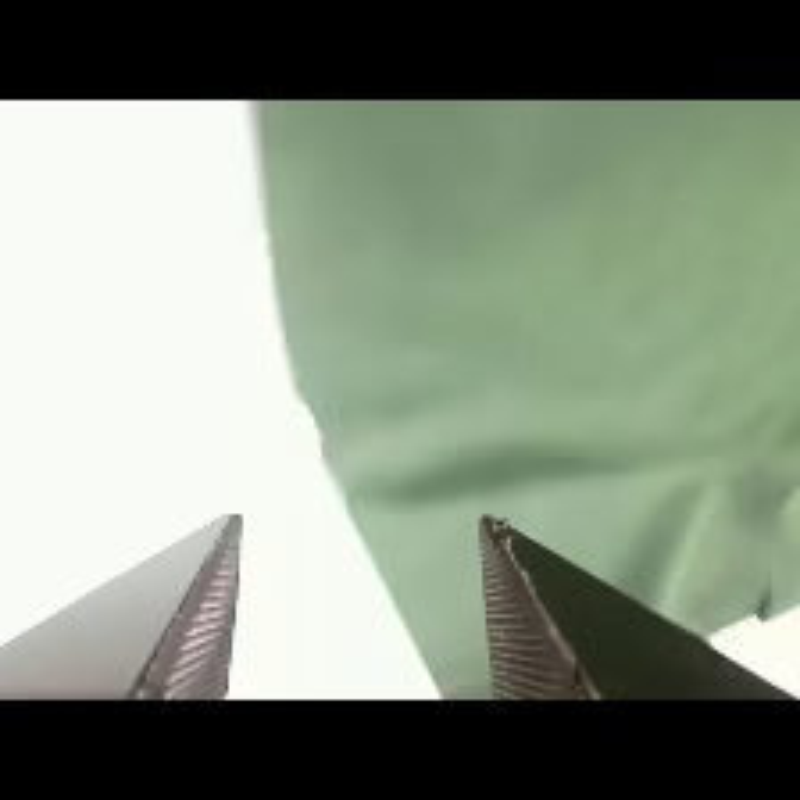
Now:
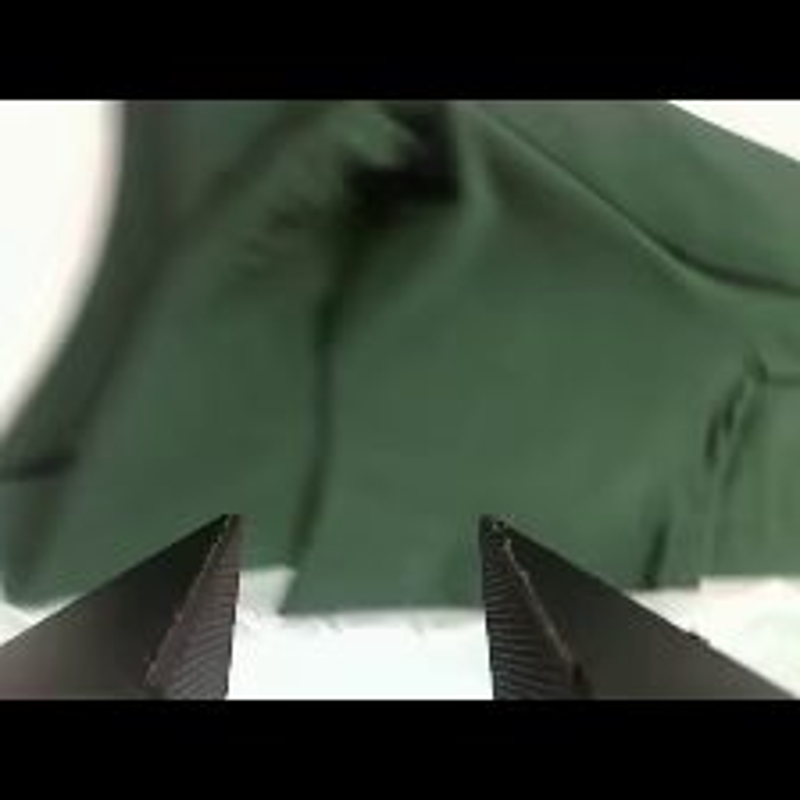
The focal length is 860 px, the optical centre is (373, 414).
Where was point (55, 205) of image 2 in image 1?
out of view
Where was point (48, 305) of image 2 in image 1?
out of view
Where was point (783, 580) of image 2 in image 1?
out of view
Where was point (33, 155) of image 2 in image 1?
out of view
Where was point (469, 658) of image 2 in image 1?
out of view
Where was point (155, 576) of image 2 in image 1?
on the gripper
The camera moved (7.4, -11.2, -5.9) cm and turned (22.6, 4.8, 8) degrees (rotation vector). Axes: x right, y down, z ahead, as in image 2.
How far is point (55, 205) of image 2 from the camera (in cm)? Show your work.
Match in image 1: out of view, so can't triangulate
Depth ≈ 22.4 cm
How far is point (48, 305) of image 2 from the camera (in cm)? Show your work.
Match in image 1: out of view, so can't triangulate
Depth ≈ 22.9 cm
